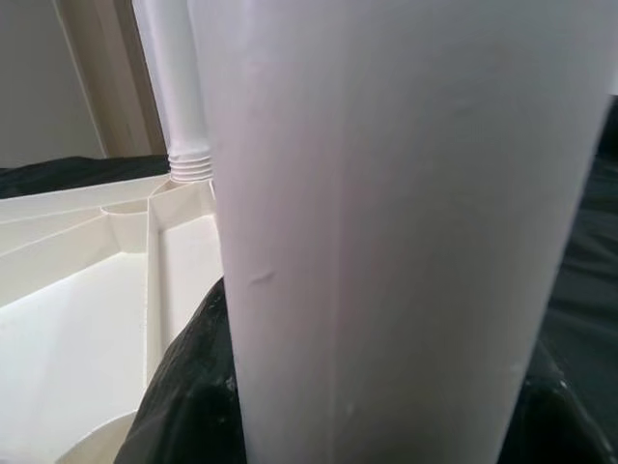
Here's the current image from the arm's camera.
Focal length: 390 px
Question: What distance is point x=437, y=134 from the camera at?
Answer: 4.7 cm

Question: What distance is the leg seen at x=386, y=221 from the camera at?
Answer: 5.1 cm

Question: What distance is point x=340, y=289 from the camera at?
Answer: 5.5 cm

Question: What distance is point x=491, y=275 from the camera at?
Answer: 5.5 cm

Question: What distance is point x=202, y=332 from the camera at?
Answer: 6.3 cm

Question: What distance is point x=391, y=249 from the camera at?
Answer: 5.2 cm

